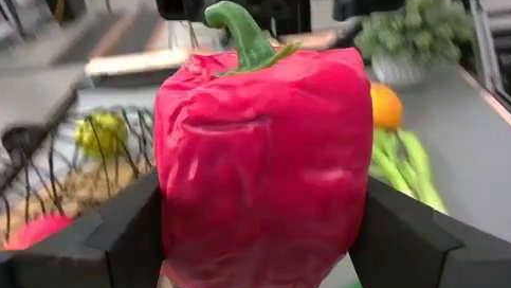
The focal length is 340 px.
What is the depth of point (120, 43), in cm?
313.4
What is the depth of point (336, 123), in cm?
8.0
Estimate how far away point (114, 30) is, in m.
3.443
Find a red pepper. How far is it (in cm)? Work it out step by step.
Position in the image: (262, 172)
Opposite edges: (154, 144), (370, 159)
Size in the image = √((370 − 154)² + (159 − 144)²) = 217 px
Physical size ≈ 5.4 cm
Distance from the camera = focal length × physical size / size in the image = 340 × 5.4 / 217 = 8.5 cm
